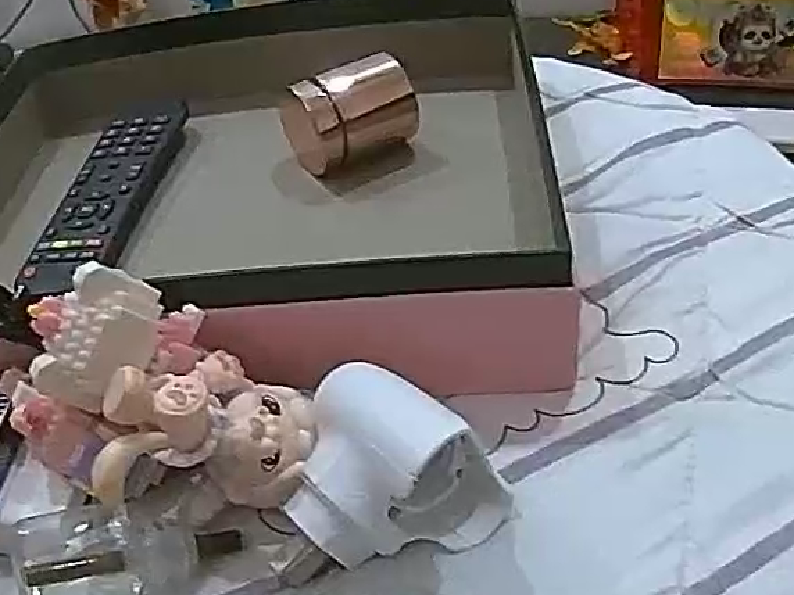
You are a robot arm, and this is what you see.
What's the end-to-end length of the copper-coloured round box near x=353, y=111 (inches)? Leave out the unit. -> 2.5
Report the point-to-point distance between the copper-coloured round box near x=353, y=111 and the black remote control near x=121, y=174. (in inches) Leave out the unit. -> 4.7
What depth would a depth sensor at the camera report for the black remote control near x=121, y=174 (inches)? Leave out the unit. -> 15.7
